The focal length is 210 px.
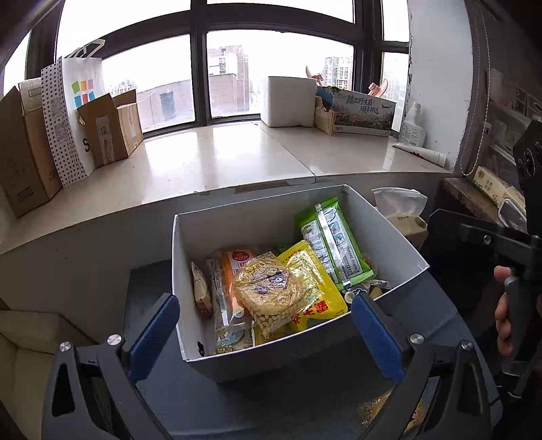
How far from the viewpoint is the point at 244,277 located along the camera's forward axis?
24.3cm

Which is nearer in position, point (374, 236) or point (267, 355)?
point (267, 355)

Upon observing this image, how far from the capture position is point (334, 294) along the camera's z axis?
0.234m

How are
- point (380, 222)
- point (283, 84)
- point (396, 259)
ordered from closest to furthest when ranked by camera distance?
point (396, 259)
point (380, 222)
point (283, 84)

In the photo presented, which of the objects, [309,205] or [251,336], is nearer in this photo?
[251,336]

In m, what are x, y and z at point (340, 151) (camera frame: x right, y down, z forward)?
(0.183, -0.207, 0.464)

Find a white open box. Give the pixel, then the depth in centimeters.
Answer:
(384,233), 27.6 centimeters

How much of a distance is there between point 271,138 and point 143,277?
45.9 centimetres

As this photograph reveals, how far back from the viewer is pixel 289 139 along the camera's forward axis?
0.523 m

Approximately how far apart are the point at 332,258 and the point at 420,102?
731 mm

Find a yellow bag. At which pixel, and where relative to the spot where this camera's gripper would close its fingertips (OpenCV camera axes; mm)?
[318, 298], offset (62, 42, 106)

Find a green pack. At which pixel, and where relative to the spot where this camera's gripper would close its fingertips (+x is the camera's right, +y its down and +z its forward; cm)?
[330, 240], offset (8.8, -2.6, 14.9)

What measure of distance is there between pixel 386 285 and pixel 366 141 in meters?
0.504

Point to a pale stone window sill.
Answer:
[216,158]

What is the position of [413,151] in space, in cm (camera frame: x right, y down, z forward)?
(48.6, -27.8, 52.5)

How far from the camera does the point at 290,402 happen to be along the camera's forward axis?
19.4cm

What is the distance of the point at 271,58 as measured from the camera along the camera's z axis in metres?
0.613

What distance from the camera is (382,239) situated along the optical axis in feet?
0.928

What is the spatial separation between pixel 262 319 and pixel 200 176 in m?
0.269

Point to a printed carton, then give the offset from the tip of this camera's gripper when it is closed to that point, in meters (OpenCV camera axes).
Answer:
[364,113], offset (0.341, -0.460, 0.450)

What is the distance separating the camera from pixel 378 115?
59.6 centimetres

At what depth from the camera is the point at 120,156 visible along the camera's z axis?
47.1 centimetres

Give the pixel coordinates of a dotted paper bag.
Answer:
(73,112)
